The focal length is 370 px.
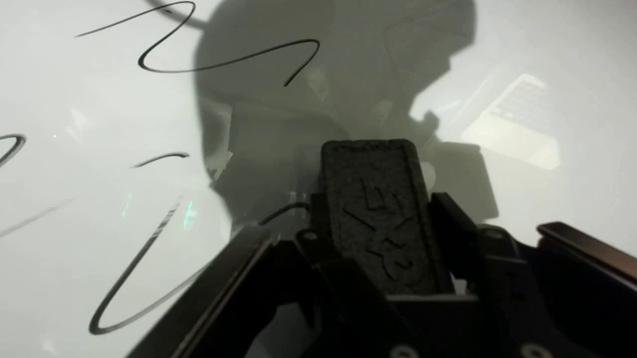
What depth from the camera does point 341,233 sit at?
0.499ft

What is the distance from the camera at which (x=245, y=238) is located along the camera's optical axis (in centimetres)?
11.9

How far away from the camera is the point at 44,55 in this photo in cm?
23.9

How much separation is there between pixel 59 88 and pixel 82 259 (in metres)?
0.12

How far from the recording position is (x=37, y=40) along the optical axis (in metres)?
0.24

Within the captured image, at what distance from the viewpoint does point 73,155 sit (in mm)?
214

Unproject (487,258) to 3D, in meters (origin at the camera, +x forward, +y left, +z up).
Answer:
(0.104, -0.048, -0.023)

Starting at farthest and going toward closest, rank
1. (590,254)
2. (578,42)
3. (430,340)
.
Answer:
(578,42), (590,254), (430,340)

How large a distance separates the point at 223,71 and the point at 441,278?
201 mm

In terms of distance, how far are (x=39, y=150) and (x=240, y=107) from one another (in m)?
0.12

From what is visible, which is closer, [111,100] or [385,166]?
[385,166]

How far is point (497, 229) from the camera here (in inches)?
5.00

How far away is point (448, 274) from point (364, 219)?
0.130 feet

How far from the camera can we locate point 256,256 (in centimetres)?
11.0

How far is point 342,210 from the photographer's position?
15.9cm

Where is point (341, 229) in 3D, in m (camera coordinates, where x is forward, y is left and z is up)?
(0.153, -0.010, -0.021)

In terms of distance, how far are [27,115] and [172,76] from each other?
8.7cm

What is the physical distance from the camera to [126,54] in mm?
252

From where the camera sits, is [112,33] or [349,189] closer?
[349,189]

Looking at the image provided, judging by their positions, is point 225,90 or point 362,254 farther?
point 225,90

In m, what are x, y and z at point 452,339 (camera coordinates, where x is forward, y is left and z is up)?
(0.083, -0.030, -0.036)

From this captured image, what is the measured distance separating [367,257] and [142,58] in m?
0.21

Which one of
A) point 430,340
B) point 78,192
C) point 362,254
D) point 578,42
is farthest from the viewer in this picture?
point 578,42
